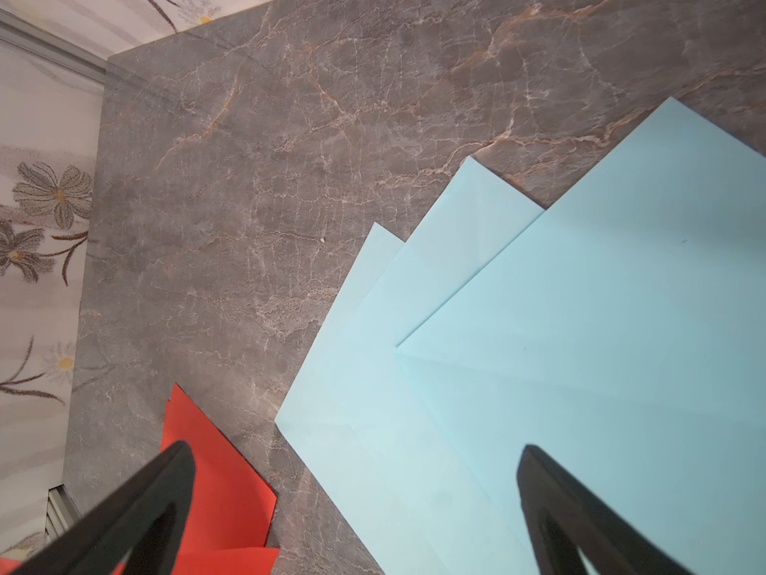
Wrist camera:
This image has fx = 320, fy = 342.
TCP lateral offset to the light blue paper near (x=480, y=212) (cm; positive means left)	-7.7
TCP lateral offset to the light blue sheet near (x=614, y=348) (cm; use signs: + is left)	-13.0
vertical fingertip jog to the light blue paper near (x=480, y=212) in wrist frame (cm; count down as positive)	-3.4
